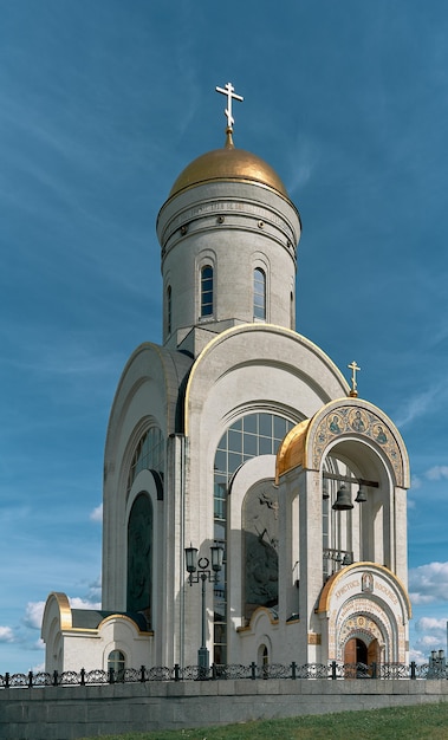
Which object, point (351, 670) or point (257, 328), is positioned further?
point (257, 328)

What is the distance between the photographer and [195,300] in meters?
31.8

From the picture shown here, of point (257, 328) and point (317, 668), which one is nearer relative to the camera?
point (317, 668)

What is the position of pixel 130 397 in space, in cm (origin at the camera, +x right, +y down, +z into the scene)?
(-330, 98, 3158)

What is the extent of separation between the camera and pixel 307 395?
30016 millimetres

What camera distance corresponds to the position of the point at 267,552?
27156mm

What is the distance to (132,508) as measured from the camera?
98.9 ft

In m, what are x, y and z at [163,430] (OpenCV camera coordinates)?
(-1.87, 1.88, 27.62)

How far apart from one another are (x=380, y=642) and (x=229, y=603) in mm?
4952

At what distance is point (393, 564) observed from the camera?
23906mm

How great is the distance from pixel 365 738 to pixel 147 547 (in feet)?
44.9

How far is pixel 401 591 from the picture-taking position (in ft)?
76.7

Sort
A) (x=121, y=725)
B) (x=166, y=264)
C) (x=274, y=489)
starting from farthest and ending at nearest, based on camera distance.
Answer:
(x=166, y=264)
(x=274, y=489)
(x=121, y=725)

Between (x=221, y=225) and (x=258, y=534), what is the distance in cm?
1137

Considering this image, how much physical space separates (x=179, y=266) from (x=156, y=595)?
1242cm

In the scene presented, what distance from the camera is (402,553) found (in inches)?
950

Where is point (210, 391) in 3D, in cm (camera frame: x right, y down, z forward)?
(-40, 67, 2755)

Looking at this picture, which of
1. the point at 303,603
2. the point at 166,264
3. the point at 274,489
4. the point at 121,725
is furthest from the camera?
the point at 166,264

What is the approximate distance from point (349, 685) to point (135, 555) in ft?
39.9

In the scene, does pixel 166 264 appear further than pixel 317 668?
Yes

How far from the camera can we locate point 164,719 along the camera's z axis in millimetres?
18125

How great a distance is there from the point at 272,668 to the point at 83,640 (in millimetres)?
6215

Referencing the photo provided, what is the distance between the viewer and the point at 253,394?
1130 inches
